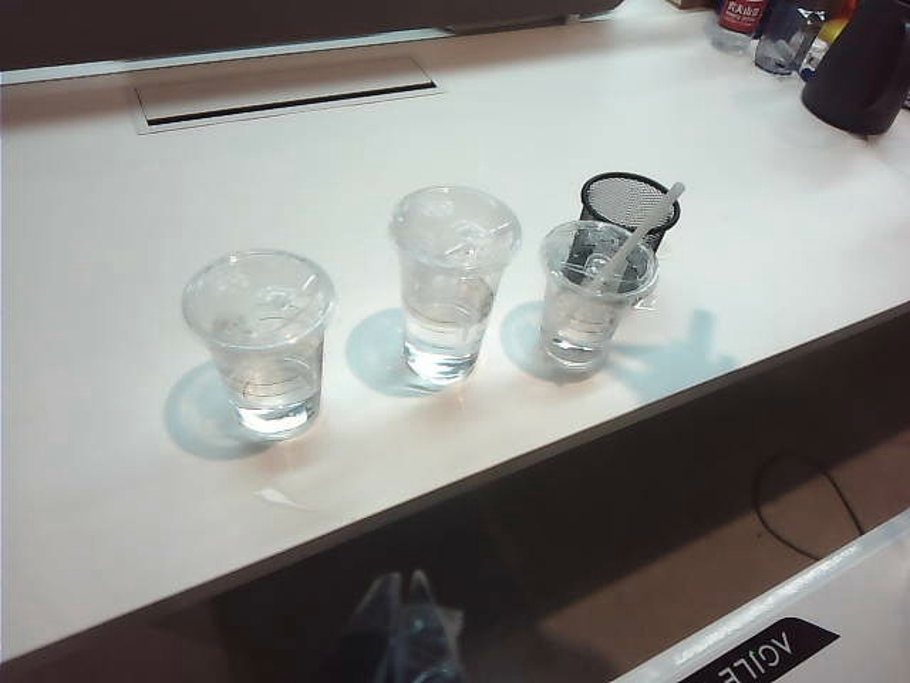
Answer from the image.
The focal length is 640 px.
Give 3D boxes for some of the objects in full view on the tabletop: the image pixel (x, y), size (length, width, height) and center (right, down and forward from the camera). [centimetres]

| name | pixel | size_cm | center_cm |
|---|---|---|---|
| clear glass | [262, 316] | [8.9, 7.8, 12.7] | [-13.5, 1.1, 47.4] |
| clear glass | [455, 245] | [9.0, 7.7, 14.7] | [-0.6, -3.6, 52.1] |
| clear glass | [583, 312] | [8.9, 6.9, 11.1] | [11.0, -3.3, 55.9] |

